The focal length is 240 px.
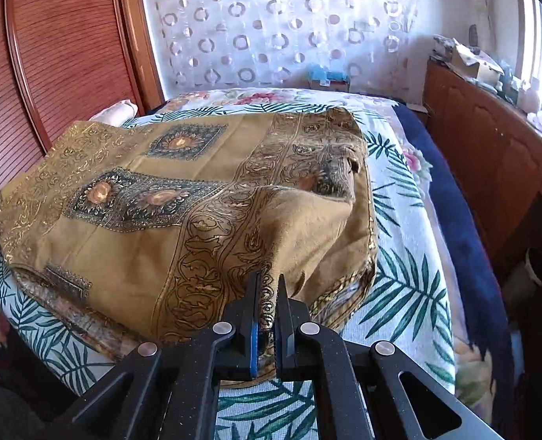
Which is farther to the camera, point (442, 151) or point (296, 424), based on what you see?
point (442, 151)

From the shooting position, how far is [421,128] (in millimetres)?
924

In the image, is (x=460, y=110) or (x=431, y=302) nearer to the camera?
(x=431, y=302)

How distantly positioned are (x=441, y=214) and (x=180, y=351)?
0.71 meters

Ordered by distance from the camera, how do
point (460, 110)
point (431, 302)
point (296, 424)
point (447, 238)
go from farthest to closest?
point (460, 110) → point (447, 238) → point (431, 302) → point (296, 424)

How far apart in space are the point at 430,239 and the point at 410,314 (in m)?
0.08

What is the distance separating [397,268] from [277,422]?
5.71 inches

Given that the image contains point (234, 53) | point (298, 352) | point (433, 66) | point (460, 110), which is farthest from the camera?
point (234, 53)

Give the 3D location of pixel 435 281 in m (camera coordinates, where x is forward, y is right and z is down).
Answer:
(0.161, 0.134, 0.050)

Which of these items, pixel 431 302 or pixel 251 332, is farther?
pixel 431 302

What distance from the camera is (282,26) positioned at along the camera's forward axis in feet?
4.75

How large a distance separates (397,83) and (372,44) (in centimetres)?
37.9

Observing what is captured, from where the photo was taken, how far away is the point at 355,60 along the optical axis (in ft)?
5.00

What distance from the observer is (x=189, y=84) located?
6.333 ft

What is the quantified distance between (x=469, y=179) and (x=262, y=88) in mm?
1344

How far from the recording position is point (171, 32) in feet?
5.06

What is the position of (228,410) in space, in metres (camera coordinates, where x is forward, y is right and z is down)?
(0.121, -0.026, 0.123)

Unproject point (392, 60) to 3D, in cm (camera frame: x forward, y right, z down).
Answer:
(142.7, 95.8, -124.1)

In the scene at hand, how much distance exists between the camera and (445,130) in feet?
4.18

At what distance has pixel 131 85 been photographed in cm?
105.3

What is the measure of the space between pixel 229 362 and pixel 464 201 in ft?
2.70

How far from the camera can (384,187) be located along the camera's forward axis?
243mm

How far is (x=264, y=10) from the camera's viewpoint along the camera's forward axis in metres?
1.35
